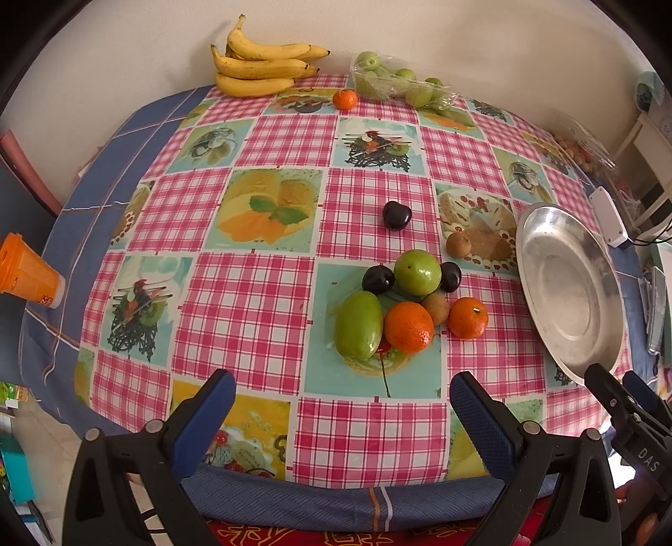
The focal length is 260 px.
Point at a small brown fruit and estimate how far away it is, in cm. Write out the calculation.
Pixel: (437, 305)
Endpoints: (428, 294), (445, 320)
Span in pixels = √((445 − 428)² + (320 − 294)²) = 31 px
Actual span ≈ 2.6 cm
Depth = focal length × actual span ÷ span in pixels = 260 × 2.6 ÷ 31 = 21.8 cm
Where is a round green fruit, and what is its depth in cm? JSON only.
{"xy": [416, 268], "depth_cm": 18.8}
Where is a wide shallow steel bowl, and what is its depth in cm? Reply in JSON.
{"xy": [547, 268], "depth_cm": 24.4}
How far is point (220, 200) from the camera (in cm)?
26.1
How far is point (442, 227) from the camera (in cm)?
25.6
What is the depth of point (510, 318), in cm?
22.1
